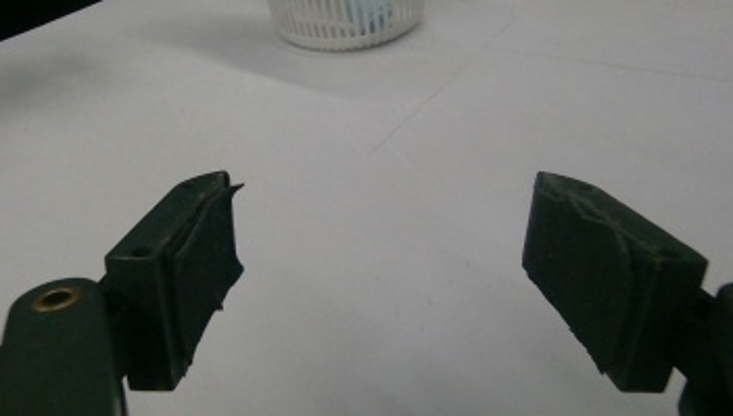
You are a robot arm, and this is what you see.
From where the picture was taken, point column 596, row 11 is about 0.326 meters away.
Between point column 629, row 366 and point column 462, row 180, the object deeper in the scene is point column 462, row 180.
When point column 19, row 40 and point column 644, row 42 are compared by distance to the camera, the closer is point column 644, row 42.
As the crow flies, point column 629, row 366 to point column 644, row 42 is 0.277 meters.
